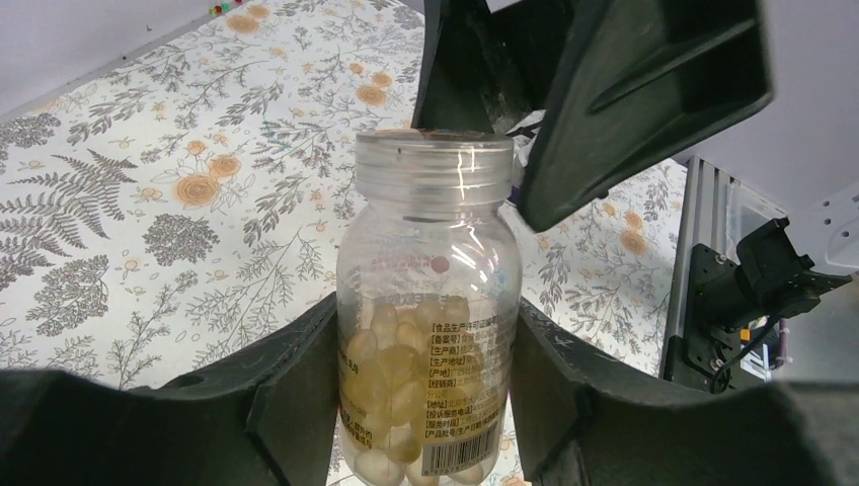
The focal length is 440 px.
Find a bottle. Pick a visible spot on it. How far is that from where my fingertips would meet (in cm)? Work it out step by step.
Where the fingertips would meet: at (425, 302), depth ≈ 14.9 cm
Bottle: at (427, 258), depth ≈ 9.7 cm
Forward = object depth - fingertip depth = 9.7 - 14.9 = -5.2 cm
Right of the fingertips ≈ 0.1 cm
Down from the fingertips ≈ -1.6 cm
Total distance = √(forward² + right² + down²) = √((-5.2)² + 0.1² + (-1.6)²) = 5.4 cm
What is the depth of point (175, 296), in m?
0.38
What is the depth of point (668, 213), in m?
0.64
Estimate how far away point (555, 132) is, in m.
0.11
